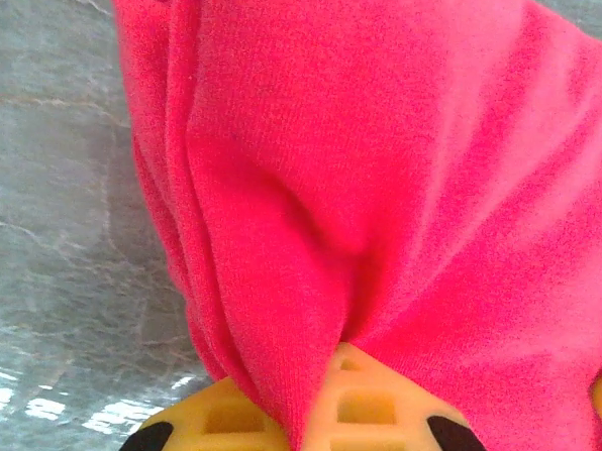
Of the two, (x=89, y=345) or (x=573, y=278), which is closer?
(x=89, y=345)

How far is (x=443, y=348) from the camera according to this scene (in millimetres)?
108

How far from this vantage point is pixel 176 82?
81 millimetres

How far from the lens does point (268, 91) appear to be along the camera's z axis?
0.080 metres

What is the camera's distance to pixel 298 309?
2.84 inches

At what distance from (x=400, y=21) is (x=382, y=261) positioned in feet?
0.188

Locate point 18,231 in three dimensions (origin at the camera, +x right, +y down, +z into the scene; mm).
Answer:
(-62, 1, 86)

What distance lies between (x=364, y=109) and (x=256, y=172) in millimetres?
29

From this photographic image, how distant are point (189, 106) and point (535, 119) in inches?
3.79

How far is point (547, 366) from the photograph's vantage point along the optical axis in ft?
0.406

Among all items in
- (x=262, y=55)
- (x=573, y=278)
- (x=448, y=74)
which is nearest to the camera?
(x=262, y=55)

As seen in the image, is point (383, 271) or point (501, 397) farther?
point (501, 397)

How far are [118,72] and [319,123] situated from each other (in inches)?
1.82

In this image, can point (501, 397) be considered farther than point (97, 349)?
Yes

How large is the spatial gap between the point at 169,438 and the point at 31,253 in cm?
5.6

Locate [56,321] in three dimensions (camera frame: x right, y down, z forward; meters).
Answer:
(-0.057, 0.022, 0.091)

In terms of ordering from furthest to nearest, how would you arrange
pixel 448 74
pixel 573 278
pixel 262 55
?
pixel 573 278
pixel 448 74
pixel 262 55

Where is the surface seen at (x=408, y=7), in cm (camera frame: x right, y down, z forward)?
(2.6, -5.3, 9.5)

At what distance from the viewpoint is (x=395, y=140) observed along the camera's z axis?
9.3 centimetres

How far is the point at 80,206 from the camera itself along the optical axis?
89 millimetres

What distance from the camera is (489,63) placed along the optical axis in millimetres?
109

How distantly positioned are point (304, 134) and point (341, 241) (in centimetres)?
2.6

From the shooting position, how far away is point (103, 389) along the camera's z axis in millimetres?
97
